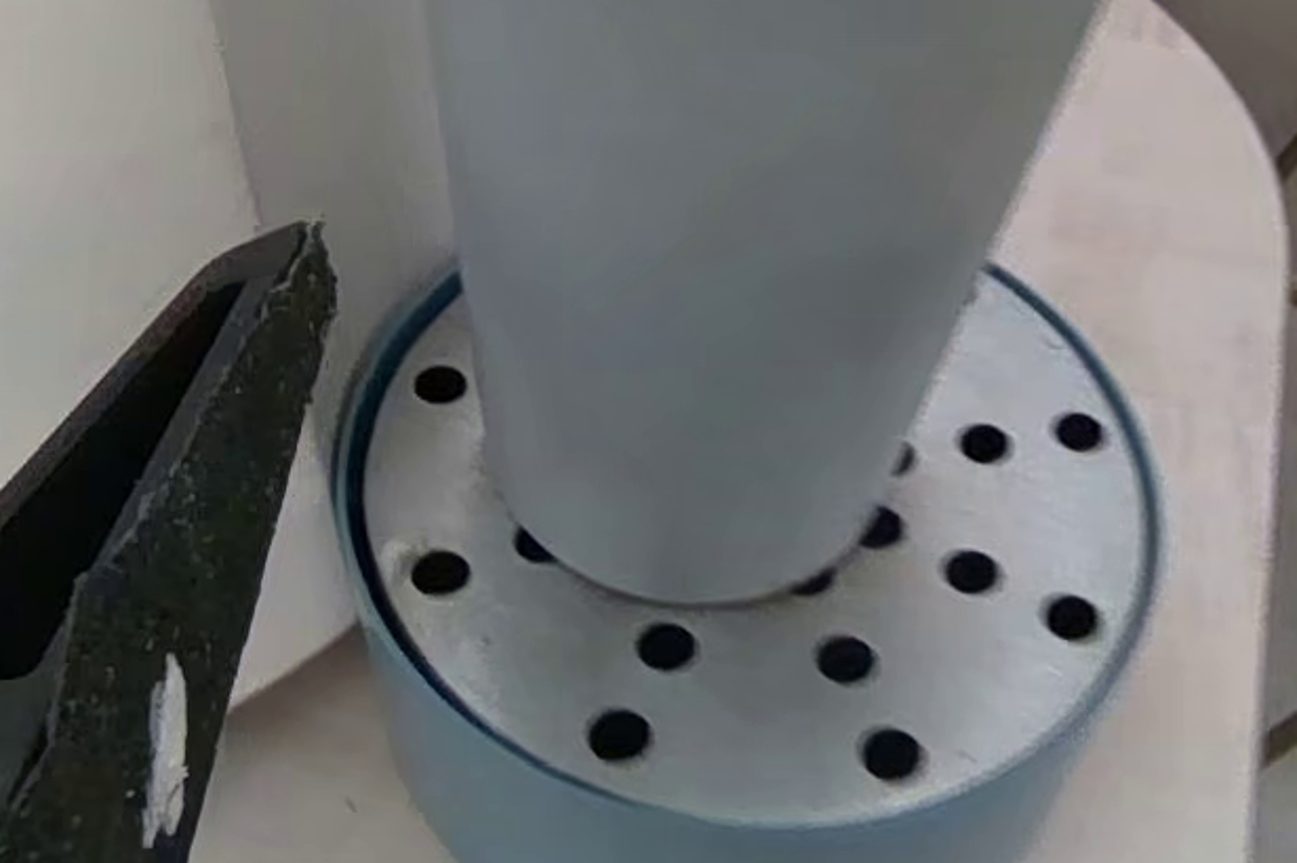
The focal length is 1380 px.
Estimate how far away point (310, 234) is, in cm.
12.2
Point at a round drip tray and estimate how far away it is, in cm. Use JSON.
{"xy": [683, 765], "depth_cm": 17.0}
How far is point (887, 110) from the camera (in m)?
0.121
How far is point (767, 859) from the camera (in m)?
0.171
